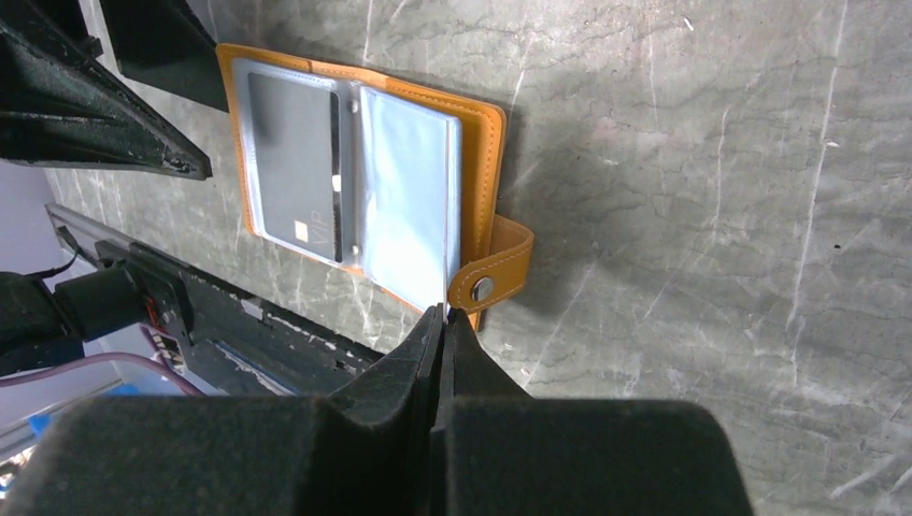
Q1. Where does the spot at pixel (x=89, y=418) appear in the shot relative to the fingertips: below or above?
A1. below

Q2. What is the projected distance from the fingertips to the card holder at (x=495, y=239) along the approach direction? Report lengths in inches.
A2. about 1.7 inches

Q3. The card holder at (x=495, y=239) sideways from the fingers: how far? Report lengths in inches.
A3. right: 0.7 inches

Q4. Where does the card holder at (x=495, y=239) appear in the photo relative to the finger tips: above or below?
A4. above

